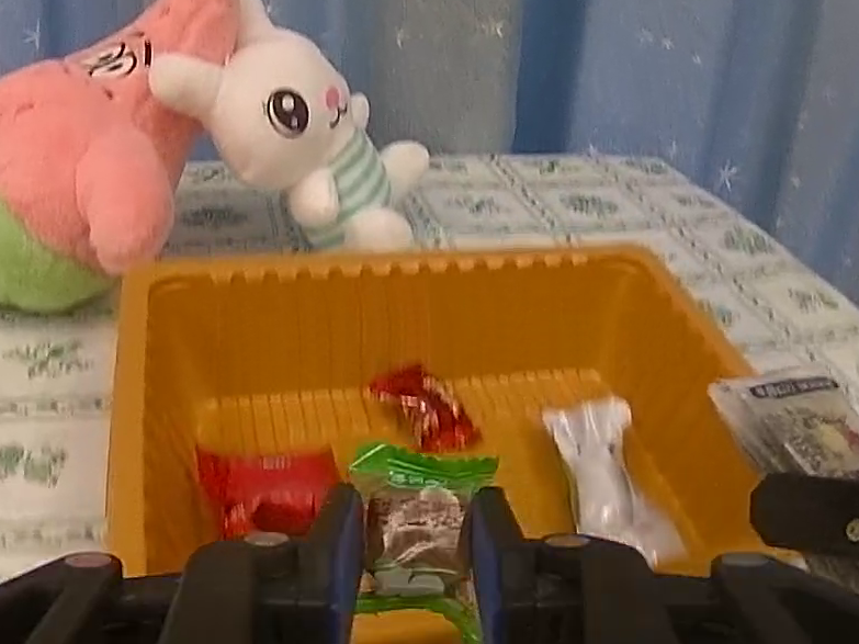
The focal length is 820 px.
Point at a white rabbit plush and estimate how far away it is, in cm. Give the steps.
Location: (281, 117)
Edges: (225, 64), (412, 238)
Size in pixels = sqrt((412 - 225)**2 + (238 - 64)**2) = 255 px
Real size ~ 15.7 cm
Depth = focal length * real size / size in pixels = 820 * 15.7 / 255 = 50.5 cm
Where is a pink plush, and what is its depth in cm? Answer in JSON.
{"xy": [68, 143], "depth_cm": 40.5}
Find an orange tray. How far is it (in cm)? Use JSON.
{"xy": [238, 356], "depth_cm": 38.9}
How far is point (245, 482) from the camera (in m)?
0.31
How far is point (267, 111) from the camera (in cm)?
45.6
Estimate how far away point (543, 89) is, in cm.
80.8
